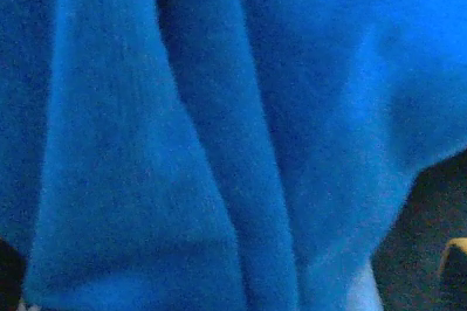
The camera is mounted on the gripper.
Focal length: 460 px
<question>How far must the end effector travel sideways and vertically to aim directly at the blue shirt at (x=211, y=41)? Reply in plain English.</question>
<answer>Before approaching the blue shirt at (x=211, y=41), the arm must first move 0.3cm to the left and 5.1cm up.</answer>
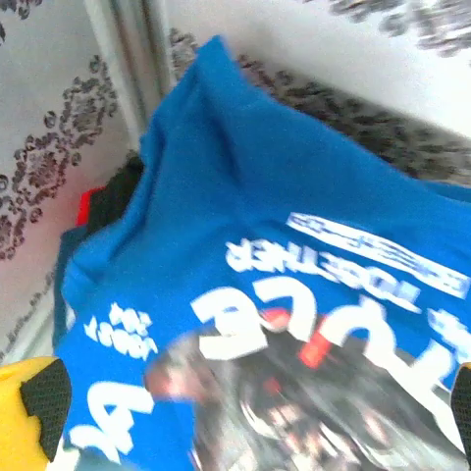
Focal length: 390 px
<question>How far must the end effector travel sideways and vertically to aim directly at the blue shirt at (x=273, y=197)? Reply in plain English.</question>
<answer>Before approaching the blue shirt at (x=273, y=197), the arm must first move 0.6cm to the right and 0.8cm up.</answer>
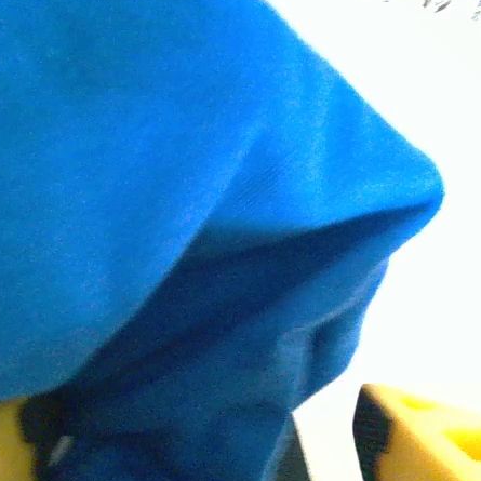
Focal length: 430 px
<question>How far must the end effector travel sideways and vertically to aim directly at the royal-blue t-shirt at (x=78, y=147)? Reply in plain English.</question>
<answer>Before approaching the royal-blue t-shirt at (x=78, y=147), the arm must first move 1.7cm to the left and 5.9cm up.</answer>
